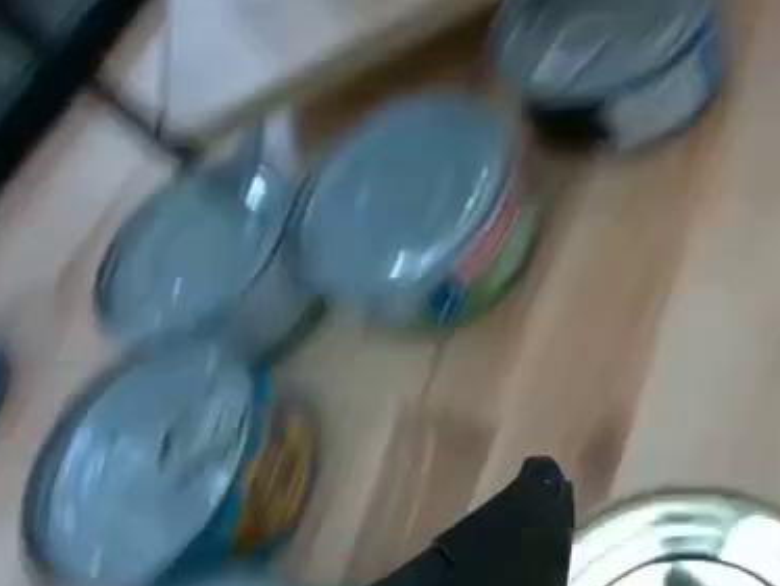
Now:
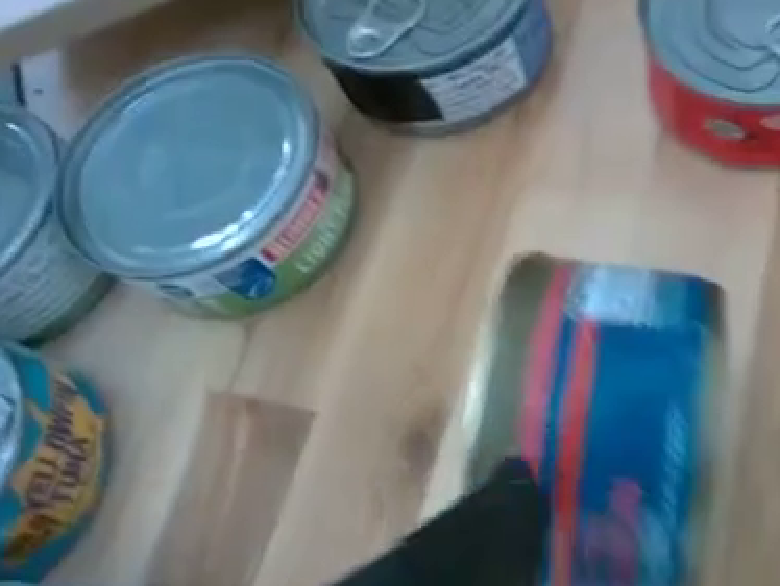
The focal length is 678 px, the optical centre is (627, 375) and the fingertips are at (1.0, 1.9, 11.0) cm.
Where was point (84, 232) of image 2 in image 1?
[306, 260]
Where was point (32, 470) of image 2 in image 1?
[253, 476]
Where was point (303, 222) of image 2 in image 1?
[491, 245]
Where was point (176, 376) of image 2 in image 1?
[375, 393]
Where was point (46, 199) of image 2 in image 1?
[279, 231]
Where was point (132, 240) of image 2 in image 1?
[344, 267]
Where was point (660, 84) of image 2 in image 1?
out of view
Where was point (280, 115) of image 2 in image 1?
[473, 147]
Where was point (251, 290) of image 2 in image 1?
[441, 313]
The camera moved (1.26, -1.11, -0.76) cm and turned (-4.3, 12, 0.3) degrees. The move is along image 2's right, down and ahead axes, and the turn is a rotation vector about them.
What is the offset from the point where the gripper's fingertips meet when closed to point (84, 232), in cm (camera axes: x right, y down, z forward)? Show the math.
Same point in image 1: (306, 260)
Lens distortion: small
With the camera's turn undone = (306, 260) rotated by (4.3, -12, -0.3) degrees = (101, 189)
Shift in y = 189 - 232 = -43 px
Pixels from centre = 189 - 375 = -186 px
Depth = (focal length * move down - pixels from centre * move ahead) / shift = (678 * (-1.11) - (-186) * (-0.76)) / (-43) = (-752.58 - 141.36) / (-43) = -893.94 / (-43) = 20.8 cm
Right of the camera ≈ -16.9 cm
Down from the camera ≈ -4.5 cm
Offset = (right, down, depth) - fingertips = (-16.9, -4.5, 20.8) - (1.0, 1.9, 11.0) = (-17.9, -6.4, 9.8) cm
Would closing now pinch that exact spot? no
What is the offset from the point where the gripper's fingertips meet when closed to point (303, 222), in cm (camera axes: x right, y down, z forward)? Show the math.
Same point in image 1: (491, 245)
Lens distortion: small
With the camera's turn undone = (491, 245) rotated by (4.3, -12, -0.3) degrees = (329, 181)
Shift in y = 181 - 222 = -41 px
Pixels from centre = 181 - 375 = -194 px
Depth = (focal length * move down - pixels from centre * move ahead) / shift = (678 * (-1.11) - (-194) * (-0.76)) / (-41) = (-752.58 - 147.44) / (-41) = -900.02 / (-41) = 22.0 cm
Right of the camera = (x - centre x) * depth / focal length = (303 - 627) * 22.0 / 678 = -10.5 cm
Down from the camera = (y - centre y) * depth / focal length = (222 - 375) * 22.0 / 678 = -5.0 cm
Offset = (right, down, depth) - fingertips = (-10.5, -5.0, 22.0) - (1.0, 1.9, 11.0) = (-11.5, -6.9, 11.0) cm
Would closing now pinch that exact spot? no
